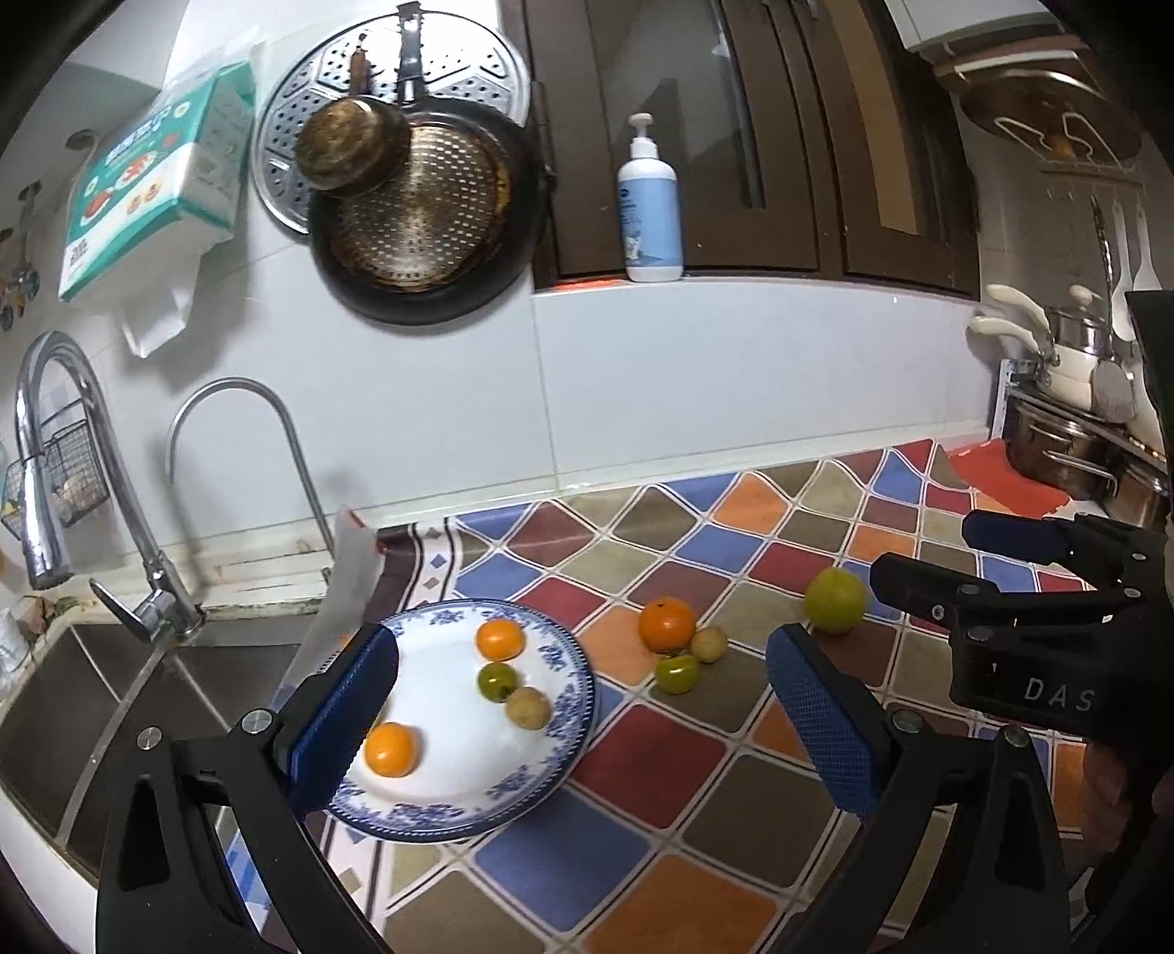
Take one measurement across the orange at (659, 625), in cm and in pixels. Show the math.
Physical size ≈ 4.0 cm
Endpoints: (638, 625), (695, 625)
Apparent size = 695 - 638 = 57 px
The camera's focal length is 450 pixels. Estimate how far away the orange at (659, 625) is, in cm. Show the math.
Depth = focal length × physical size / apparent size = 450 × 4.0 / 57 = 31.6 cm
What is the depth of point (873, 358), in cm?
46.5
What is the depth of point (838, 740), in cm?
6.8
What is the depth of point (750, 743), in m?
0.230
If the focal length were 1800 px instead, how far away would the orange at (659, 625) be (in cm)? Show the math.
Depth = focal length × physical size / apparent size = 1800 × 4.0 / 57 = 126.3 cm
